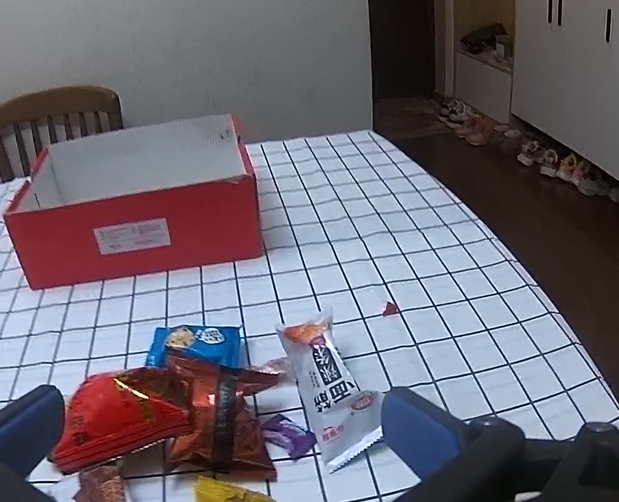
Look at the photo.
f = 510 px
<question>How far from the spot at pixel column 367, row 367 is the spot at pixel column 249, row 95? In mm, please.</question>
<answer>About 1178 mm.</answer>
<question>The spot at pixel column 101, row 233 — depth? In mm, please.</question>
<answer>About 503 mm.</answer>
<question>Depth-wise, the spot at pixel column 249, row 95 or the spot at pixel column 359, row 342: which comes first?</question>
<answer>The spot at pixel column 359, row 342.</answer>
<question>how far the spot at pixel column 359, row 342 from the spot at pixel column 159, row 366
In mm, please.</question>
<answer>About 179 mm.</answer>
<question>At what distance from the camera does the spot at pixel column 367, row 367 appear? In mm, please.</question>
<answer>About 429 mm.</answer>
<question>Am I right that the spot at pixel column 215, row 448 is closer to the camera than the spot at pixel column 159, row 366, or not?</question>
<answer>Yes.</answer>
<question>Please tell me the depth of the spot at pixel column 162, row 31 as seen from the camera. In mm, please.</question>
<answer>About 1275 mm.</answer>
